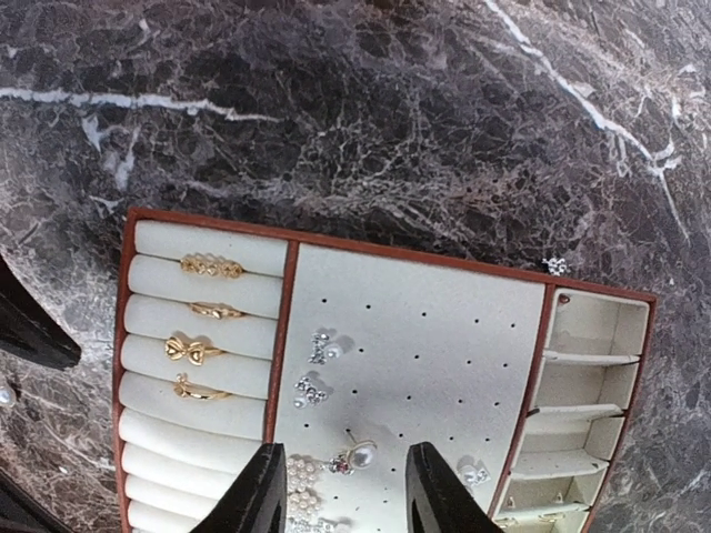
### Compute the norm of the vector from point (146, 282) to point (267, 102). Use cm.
Roughly 8.3cm.

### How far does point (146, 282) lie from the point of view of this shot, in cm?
Roughly 11.9cm.

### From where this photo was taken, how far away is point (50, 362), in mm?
Roughly 85mm.

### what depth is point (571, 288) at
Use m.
Roughly 0.124m.

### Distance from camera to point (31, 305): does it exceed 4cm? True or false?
True.

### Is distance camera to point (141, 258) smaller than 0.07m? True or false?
False.

